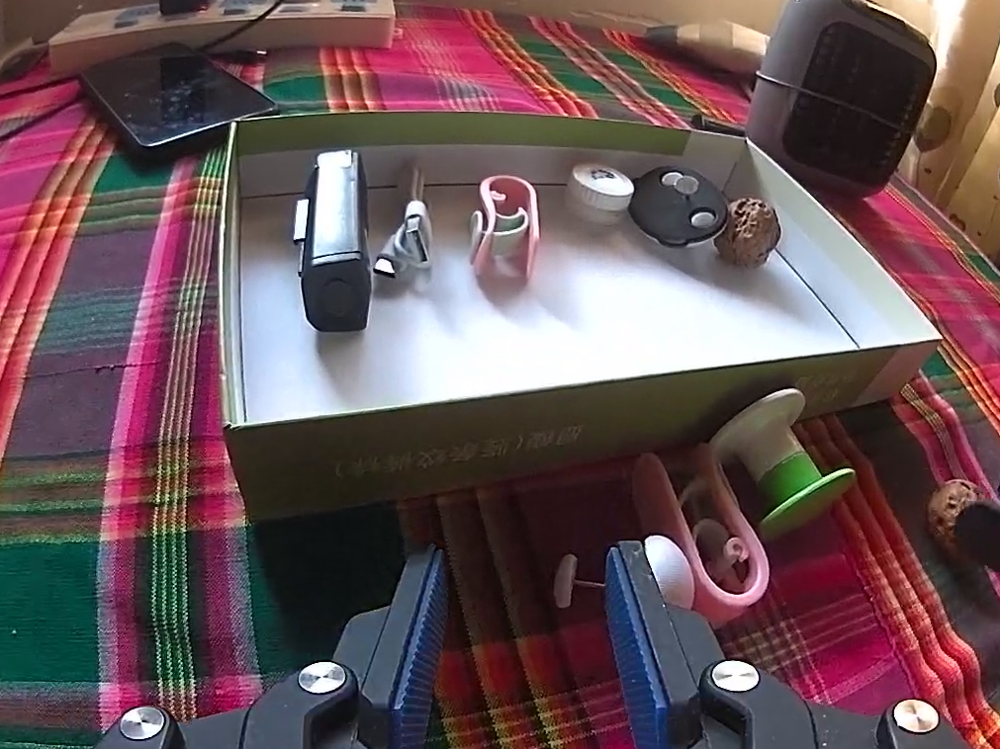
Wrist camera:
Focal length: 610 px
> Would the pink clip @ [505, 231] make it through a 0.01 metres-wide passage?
No
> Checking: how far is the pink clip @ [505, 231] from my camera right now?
0.21 metres
